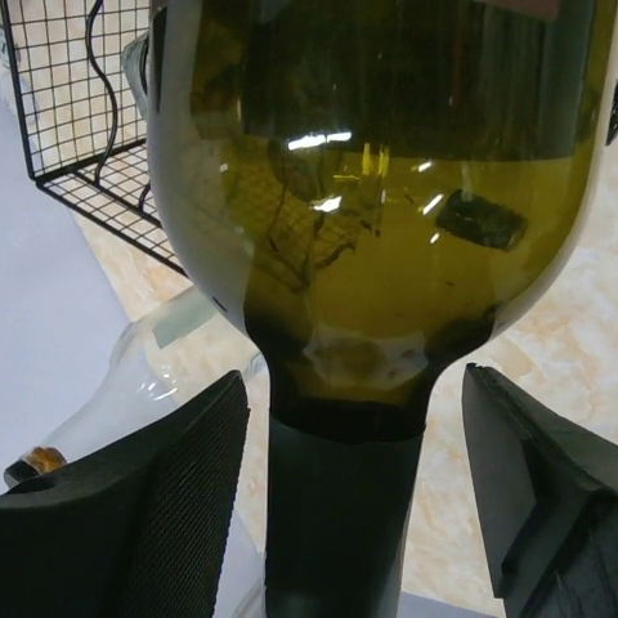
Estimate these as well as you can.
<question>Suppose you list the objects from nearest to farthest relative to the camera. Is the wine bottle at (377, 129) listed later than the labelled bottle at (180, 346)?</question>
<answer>no</answer>
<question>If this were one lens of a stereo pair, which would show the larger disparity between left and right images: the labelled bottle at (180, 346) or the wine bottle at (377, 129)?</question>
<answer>the wine bottle</answer>
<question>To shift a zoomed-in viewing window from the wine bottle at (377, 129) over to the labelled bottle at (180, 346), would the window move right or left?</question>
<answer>left</answer>
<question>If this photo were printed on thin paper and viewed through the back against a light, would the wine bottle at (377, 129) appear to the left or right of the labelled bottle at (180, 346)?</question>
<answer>left</answer>
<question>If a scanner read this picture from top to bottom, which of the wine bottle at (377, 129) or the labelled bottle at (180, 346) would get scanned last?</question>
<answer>the labelled bottle</answer>
